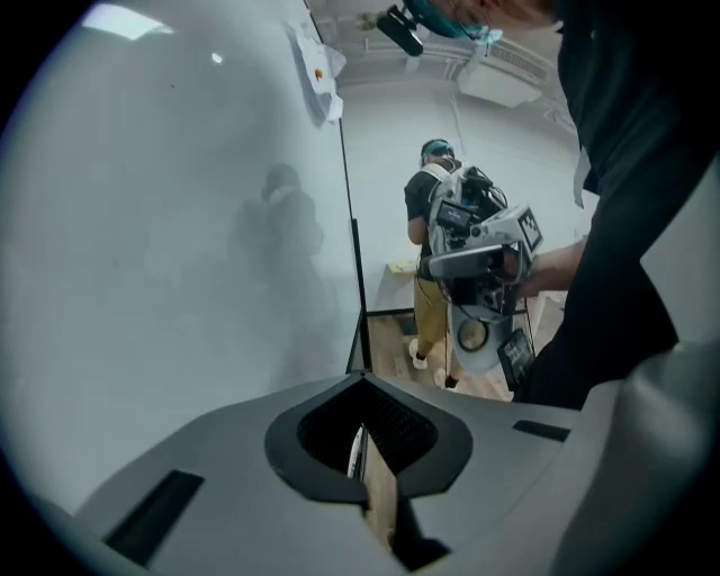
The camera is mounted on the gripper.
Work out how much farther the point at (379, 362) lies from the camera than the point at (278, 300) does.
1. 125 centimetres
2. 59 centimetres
1
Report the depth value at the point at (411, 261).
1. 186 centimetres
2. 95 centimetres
1
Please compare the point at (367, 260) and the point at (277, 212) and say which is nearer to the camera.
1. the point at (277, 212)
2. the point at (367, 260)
1
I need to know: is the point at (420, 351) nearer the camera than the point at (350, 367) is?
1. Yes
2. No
2
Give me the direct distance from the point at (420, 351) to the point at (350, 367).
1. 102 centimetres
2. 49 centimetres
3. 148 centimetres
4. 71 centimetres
1
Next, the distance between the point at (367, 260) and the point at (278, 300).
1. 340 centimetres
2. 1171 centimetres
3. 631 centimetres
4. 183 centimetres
4
